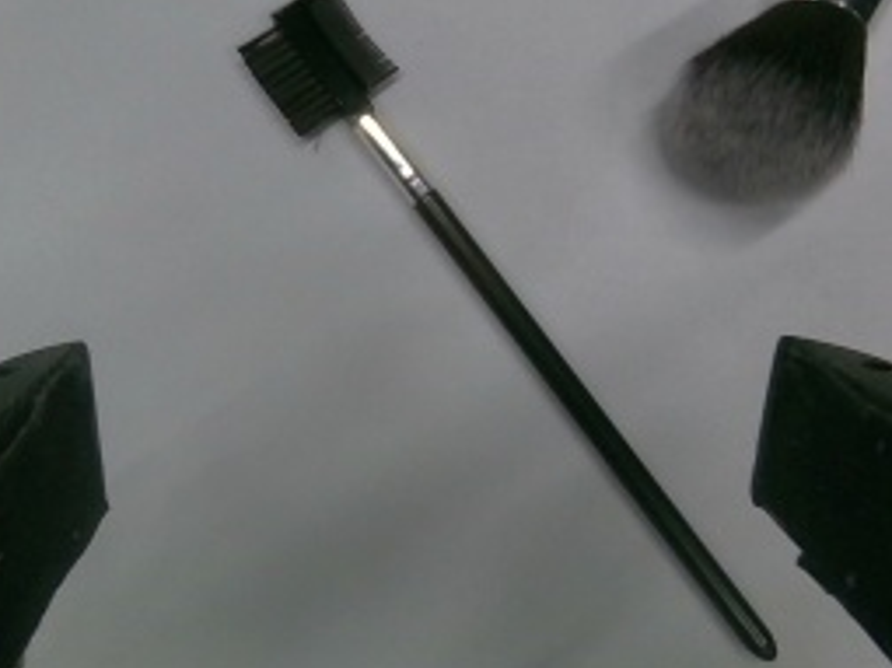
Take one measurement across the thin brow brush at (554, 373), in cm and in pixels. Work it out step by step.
Actual span ≈ 16.5 cm
Edge pixels: (278, 11), (772, 659)
Span in the image = √((772 - 278)² + (659 - 11)²) = 815 px
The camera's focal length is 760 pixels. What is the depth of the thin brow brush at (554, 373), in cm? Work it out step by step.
Depth = focal length · actual span / span in the image = 760 · 16.5 / 815 = 15.4 cm
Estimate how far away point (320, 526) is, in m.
0.151
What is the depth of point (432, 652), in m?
0.150
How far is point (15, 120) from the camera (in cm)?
15.5
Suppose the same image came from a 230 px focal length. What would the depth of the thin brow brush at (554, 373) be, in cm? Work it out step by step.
Depth = focal length · actual span / span in the image = 230 · 16.5 / 815 = 4.7 cm
